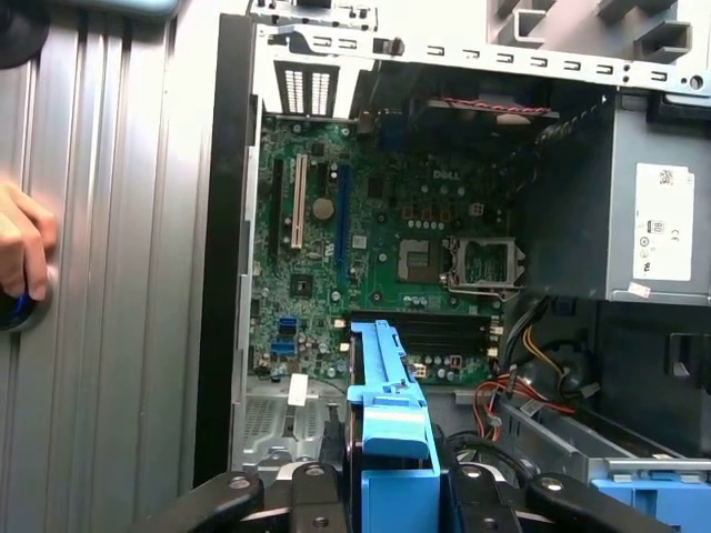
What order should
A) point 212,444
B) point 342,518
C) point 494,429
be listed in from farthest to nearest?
point 494,429 > point 212,444 > point 342,518

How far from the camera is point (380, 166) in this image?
0.417 meters

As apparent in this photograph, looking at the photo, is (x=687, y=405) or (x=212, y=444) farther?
(x=687, y=405)

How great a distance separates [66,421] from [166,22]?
38.6cm

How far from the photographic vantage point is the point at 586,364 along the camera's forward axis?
444 mm

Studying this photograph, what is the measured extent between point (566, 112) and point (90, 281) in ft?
1.433

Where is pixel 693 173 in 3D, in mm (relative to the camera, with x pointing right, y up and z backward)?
(231, 68, -297)

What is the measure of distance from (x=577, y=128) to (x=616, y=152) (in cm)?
5.3

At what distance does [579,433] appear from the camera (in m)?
0.370

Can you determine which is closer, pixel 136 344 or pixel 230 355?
pixel 230 355

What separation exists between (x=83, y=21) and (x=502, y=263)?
454 millimetres

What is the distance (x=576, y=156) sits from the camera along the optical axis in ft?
1.099

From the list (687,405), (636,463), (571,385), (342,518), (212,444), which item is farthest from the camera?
(571,385)

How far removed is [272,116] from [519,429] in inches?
13.96

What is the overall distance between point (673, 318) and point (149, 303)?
0.458 metres

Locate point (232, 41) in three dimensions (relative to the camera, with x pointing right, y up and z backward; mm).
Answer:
(-71, 133, -251)

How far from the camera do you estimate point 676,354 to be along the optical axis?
0.301m

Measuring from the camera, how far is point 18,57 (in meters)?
0.397

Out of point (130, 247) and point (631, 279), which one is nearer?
point (631, 279)

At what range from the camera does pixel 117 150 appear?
0.409m

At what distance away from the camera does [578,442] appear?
37.1 cm

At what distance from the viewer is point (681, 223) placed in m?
0.296

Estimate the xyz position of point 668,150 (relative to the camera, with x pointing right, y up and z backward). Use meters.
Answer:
(0.212, 0.083, -0.295)
